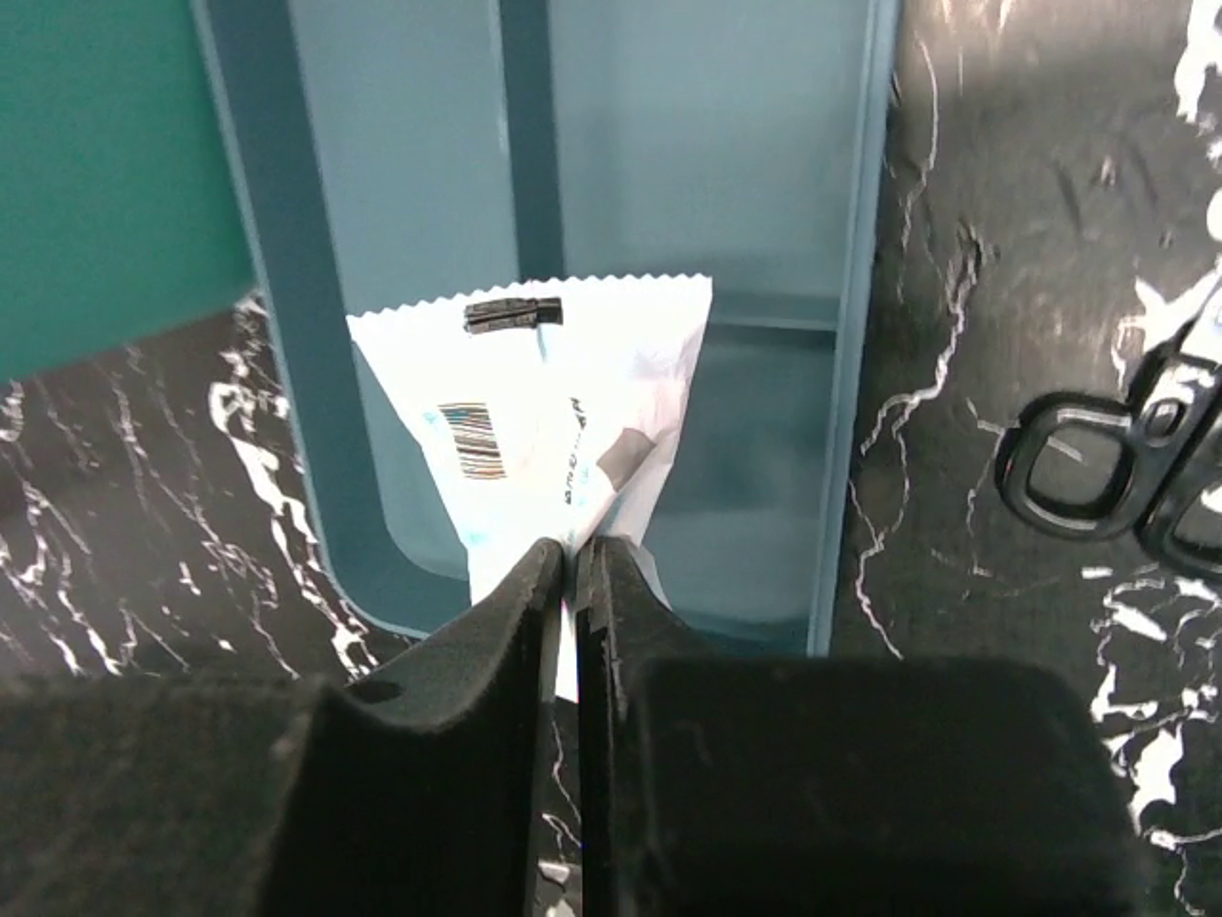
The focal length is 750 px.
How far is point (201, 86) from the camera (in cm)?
18.5
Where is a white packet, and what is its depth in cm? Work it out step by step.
Location: (545, 428)
Endpoints: (525, 284), (579, 550)
Apparent span = sqrt((579 - 525)^2 + (550 - 284)^2) = 271 px
Real span ≈ 5.0 cm
Distance from the camera = focal length * real span / apparent span = 750 * 5.0 / 271 = 13.8 cm
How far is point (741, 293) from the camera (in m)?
0.18
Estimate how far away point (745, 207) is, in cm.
17.3
